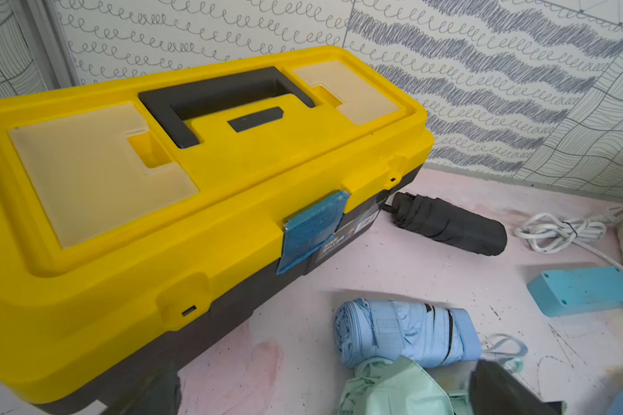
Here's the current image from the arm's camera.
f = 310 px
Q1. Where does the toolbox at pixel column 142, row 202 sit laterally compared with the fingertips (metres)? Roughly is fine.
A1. 0.10 to the left

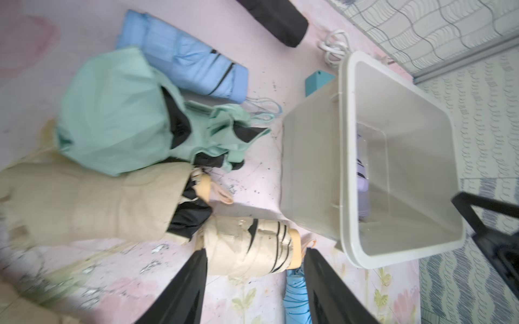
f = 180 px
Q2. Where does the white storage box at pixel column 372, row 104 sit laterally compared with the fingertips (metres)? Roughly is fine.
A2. 0.19 to the right

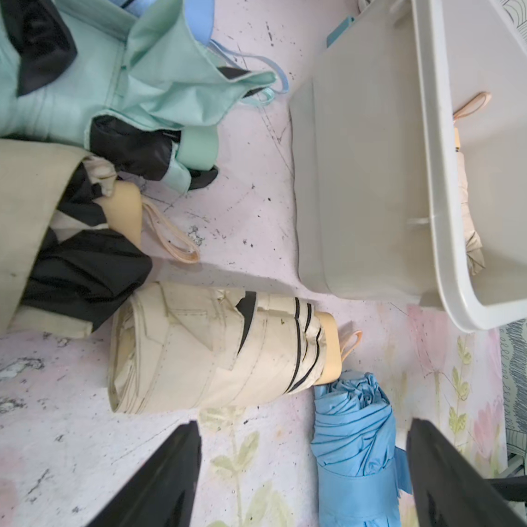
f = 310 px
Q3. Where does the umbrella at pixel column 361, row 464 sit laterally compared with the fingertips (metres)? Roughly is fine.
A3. 0.04 to the right

